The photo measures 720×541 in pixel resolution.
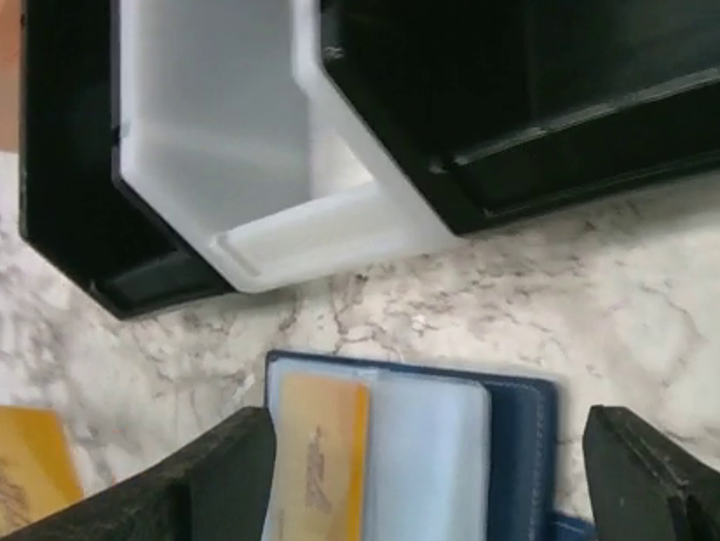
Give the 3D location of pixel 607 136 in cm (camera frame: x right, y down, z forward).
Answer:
(5.8, -3.1, 17.3)

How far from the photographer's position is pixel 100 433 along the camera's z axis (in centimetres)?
50.2

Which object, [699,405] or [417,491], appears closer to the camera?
[699,405]

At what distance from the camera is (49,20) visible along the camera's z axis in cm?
40.3

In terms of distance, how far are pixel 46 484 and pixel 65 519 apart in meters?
0.16

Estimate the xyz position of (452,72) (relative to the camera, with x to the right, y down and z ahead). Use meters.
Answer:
(0.027, -0.057, 0.220)

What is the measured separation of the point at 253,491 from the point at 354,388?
0.15 m

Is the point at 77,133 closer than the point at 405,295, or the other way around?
the point at 405,295

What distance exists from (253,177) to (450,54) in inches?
4.60

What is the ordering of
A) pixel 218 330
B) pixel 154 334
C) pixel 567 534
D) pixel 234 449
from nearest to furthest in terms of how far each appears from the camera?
pixel 234 449, pixel 567 534, pixel 218 330, pixel 154 334

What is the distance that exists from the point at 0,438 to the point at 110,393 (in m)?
0.26

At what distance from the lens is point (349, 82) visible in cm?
19.9

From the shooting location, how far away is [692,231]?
195 mm

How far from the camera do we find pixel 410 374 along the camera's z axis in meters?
0.27

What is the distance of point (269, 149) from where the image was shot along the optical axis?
1.052ft

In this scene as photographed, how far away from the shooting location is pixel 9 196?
69.1cm

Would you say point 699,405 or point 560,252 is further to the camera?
point 560,252

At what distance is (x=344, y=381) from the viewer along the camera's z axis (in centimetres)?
29.1

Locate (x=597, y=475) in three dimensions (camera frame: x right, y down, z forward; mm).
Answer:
(46, 40, 140)

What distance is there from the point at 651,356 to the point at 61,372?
0.47m

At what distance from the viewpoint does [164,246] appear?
1.362ft

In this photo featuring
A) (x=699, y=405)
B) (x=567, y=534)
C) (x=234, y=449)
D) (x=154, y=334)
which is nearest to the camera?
(x=234, y=449)

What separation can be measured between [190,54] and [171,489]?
23.6cm
